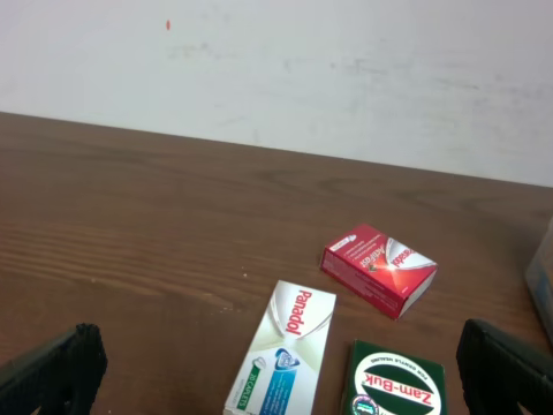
Prompt: How distant is the white Panadol box at (273, 391) from the gripper fingertips (centimeters)? Format: JSON
Response: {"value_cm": 15.7}

Prompt: Tell me whether the jaws would still fall short of the red Panadol box at (373, 264) once pushed 30 cm along their axis. Format: JSON
Response: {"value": false}

Prompt: Which way should you move, and how far in each direction, so you point directly at the small dark green cardboard box at (393, 379) (centimeters)? Format: JSON Positive means right and up.
Response: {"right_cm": 8.2, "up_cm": -14.1}

